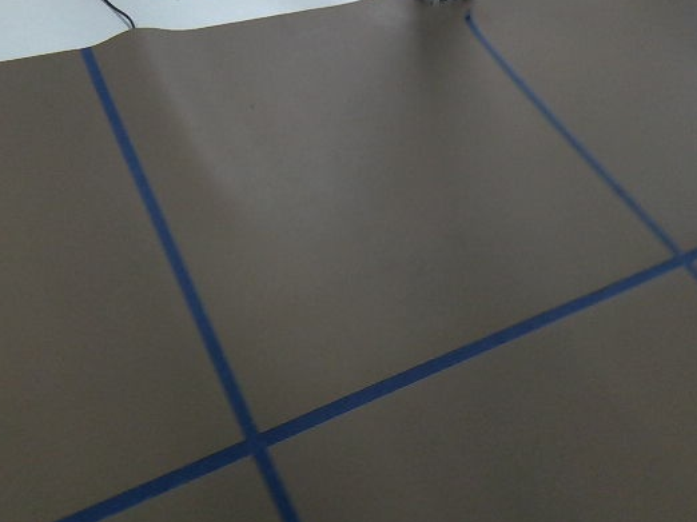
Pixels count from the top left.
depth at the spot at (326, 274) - 0.48 metres.
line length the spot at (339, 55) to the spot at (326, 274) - 0.26 metres.
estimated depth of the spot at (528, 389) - 0.46 metres.
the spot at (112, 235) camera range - 0.46 metres.
